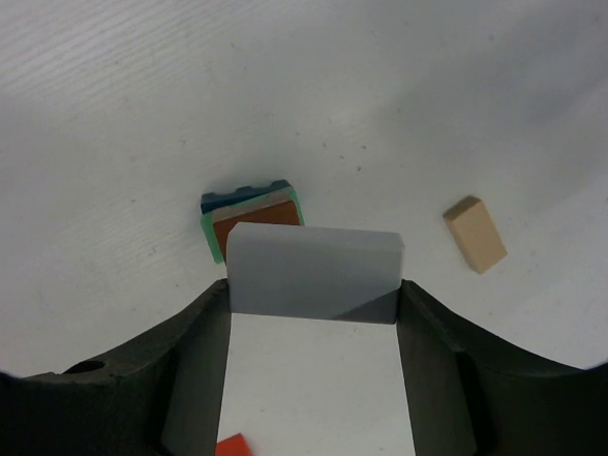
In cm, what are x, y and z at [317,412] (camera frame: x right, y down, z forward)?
(1.2, 15.9, 34.9)

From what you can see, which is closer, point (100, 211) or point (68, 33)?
point (68, 33)

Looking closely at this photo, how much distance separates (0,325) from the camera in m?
0.27

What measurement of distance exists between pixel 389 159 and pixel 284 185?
0.272 ft

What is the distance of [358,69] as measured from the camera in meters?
0.28

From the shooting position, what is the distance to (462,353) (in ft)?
0.25

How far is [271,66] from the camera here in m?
0.26

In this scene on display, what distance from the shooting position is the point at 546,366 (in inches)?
2.62

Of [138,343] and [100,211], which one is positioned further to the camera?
[100,211]

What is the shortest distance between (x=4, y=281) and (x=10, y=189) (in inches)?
2.37

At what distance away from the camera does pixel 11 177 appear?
0.806 ft

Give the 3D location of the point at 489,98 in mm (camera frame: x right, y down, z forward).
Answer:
(144, -100, 309)

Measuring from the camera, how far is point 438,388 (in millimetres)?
87

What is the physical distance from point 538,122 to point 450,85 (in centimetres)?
9.1

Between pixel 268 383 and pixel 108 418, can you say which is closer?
pixel 108 418

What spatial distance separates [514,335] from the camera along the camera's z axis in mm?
383

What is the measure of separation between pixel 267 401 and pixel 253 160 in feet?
0.65
